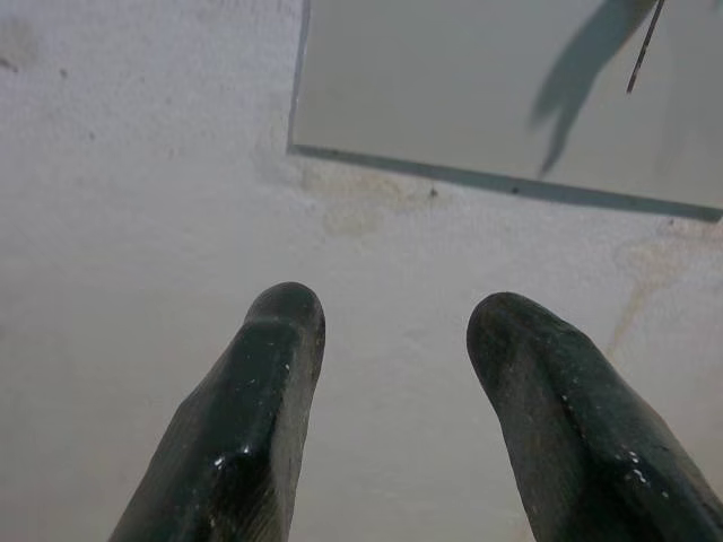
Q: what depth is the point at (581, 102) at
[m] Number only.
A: 0.267
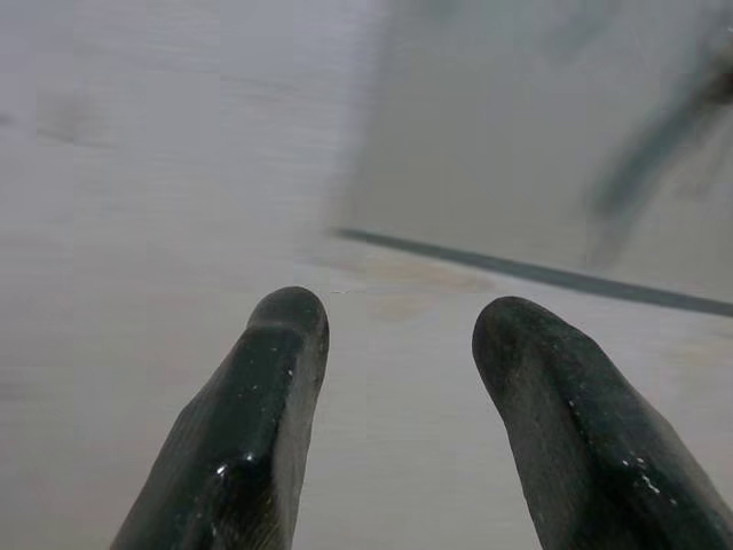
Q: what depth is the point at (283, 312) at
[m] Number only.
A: 0.085
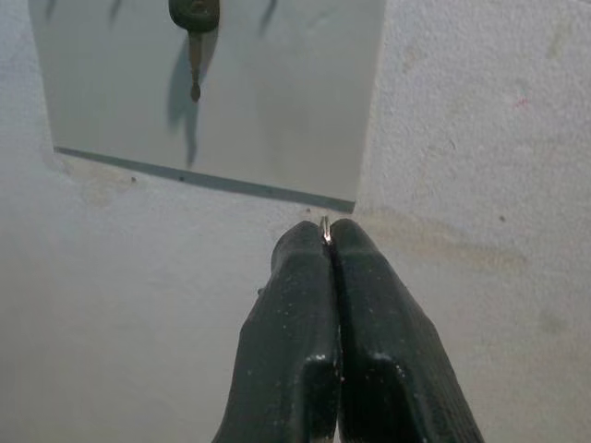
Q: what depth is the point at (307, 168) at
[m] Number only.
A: 0.275
